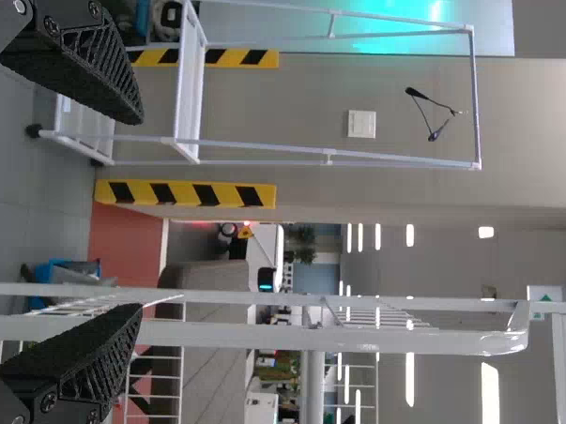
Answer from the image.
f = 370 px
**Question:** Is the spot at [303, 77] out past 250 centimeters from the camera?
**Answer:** Nope

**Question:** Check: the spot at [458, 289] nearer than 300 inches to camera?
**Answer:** Yep

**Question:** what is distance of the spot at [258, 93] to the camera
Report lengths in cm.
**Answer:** I'd say 165.0 centimeters.

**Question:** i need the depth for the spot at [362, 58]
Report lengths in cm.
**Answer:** The depth is 164.2 centimeters.

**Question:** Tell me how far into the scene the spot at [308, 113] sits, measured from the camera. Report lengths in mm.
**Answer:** Close to 1617 millimeters.

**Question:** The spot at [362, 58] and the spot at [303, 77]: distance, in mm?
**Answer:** Just about 278 millimeters.

